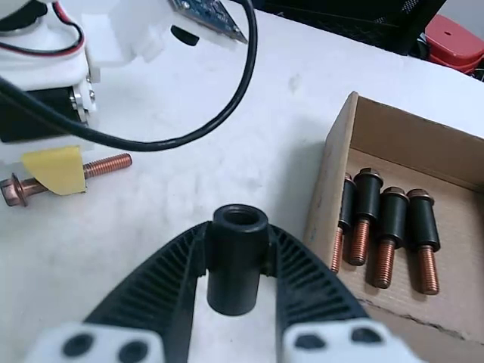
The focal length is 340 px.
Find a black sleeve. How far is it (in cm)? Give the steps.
Location: (236, 265)
Endpoints: (240, 204), (240, 314)
Span in the image = 314 - 204 = 110 px
Actual span: about 4.2 cm
Distance = focal length * actual span / span in the image = 340 * 4.2 / 110 = 13.0 cm
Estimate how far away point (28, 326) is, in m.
0.162
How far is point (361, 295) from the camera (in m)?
0.206
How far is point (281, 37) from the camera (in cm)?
38.6
